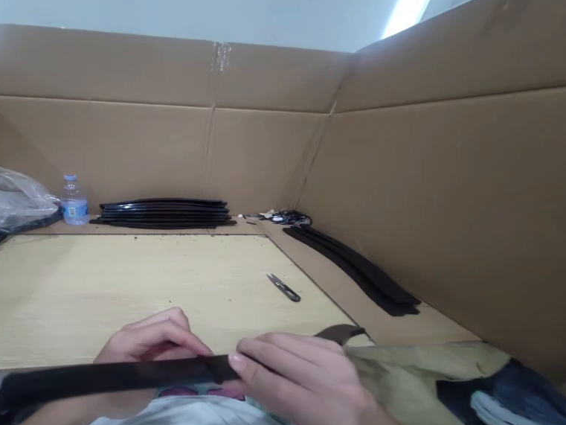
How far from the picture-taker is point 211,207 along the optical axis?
0.76 metres

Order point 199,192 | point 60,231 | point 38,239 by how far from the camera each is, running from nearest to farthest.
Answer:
1. point 38,239
2. point 60,231
3. point 199,192

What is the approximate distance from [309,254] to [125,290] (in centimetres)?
46.9

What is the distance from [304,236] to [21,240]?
2.631 feet

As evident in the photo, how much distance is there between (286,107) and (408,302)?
69.8cm

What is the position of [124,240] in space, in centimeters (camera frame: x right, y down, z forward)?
(-40.8, 9.7, 53.1)

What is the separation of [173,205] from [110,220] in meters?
0.21

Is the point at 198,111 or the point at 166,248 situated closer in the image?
the point at 166,248

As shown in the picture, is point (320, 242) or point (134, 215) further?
point (320, 242)

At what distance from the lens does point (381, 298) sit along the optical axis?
1.809 feet

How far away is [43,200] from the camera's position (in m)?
0.40

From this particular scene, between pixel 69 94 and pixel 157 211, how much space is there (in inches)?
18.69

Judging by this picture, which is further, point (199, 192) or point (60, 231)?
point (199, 192)

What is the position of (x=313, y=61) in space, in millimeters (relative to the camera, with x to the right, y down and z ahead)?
(61, -514, 719)

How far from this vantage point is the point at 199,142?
27.61 inches

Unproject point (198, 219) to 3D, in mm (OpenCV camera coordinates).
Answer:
(-259, 27, 731)

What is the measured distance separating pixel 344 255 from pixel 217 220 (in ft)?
1.21

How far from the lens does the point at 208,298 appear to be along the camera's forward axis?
0.41m

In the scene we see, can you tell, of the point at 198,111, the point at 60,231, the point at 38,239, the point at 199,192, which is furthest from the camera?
the point at 199,192

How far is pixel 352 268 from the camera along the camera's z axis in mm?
649

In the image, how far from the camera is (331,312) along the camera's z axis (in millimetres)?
469

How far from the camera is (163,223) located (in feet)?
2.18

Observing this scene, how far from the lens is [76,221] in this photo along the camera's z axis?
0.53 m
